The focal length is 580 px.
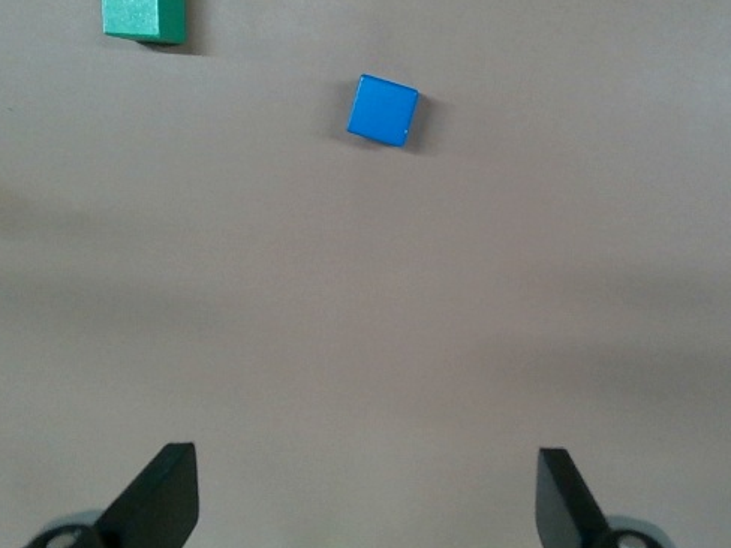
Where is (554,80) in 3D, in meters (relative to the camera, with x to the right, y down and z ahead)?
(0.170, -0.174, 0.500)

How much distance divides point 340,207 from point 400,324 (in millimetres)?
130

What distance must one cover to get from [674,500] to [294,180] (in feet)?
1.687

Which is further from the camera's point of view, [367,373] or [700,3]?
[367,373]

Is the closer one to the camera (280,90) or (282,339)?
(280,90)

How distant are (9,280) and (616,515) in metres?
0.679

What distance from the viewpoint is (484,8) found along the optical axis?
49.2 cm

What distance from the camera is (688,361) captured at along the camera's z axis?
55.2cm

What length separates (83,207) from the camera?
58.8 cm

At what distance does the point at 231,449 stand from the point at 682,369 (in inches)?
18.68

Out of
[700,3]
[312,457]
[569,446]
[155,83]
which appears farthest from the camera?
[312,457]

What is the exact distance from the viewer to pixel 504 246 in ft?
1.790

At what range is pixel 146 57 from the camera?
1.779 feet

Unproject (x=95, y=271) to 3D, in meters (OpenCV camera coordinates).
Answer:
(-0.271, -0.003, 0.605)

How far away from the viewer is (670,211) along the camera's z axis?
1.695 feet

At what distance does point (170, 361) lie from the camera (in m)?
0.621

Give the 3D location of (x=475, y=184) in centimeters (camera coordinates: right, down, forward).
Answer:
(10.3, -8.3, 53.4)

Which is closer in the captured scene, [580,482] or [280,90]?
[580,482]

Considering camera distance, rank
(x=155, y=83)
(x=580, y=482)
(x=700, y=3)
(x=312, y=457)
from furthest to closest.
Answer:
(x=312, y=457), (x=155, y=83), (x=700, y=3), (x=580, y=482)

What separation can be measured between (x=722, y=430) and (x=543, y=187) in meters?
0.314

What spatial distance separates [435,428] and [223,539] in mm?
277

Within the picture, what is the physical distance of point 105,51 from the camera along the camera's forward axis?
54.5 centimetres

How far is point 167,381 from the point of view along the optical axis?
628mm
